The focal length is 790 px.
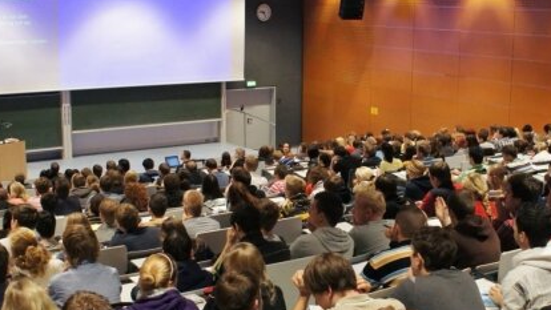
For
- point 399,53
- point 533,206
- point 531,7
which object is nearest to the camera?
point 533,206

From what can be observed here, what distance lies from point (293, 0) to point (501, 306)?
14.5m

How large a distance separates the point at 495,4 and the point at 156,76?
6.81 metres

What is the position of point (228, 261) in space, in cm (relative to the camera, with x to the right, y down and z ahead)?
(-24, 55, 411)

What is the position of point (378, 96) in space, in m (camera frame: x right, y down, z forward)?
(2.13, -1.21, 16.38)

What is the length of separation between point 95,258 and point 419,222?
2030 millimetres

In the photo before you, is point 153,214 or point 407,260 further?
point 153,214

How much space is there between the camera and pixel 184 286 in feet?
16.0

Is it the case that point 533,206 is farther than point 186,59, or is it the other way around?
point 186,59

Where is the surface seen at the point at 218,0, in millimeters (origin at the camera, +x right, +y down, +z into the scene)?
(-1170, -3202, 16587)

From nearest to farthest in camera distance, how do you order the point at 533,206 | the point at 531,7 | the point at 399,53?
the point at 533,206, the point at 531,7, the point at 399,53

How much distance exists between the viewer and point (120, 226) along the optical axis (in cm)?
625

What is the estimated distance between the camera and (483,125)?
14.2 m

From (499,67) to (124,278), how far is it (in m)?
10.1

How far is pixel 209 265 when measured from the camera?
18.8ft

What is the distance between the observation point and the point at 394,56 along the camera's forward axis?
15.9 meters

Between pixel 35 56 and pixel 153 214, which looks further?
pixel 35 56

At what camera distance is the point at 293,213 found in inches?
282

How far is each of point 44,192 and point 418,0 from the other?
28.6 ft

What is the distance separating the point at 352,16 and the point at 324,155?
6.05 meters

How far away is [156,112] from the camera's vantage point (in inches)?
652

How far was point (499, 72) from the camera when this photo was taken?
1377cm

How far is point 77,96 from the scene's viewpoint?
15.7 m
